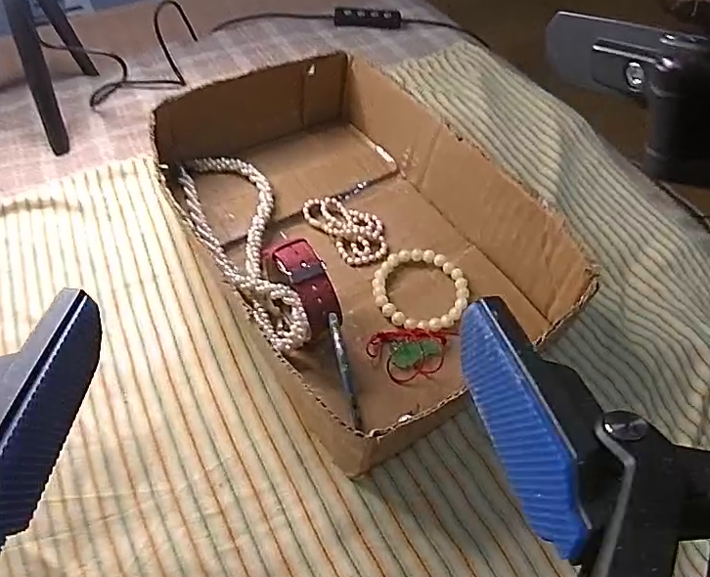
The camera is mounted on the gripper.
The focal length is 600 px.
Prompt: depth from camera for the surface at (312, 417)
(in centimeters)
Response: approximately 28.8 cm

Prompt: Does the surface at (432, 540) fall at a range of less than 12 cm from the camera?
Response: no

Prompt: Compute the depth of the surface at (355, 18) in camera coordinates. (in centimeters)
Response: approximately 57.2 cm

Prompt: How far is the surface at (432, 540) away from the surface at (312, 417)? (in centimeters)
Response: approximately 8.9 cm

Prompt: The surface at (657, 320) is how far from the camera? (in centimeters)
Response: approximately 37.6 cm

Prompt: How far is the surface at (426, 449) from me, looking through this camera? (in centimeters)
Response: approximately 31.4 cm

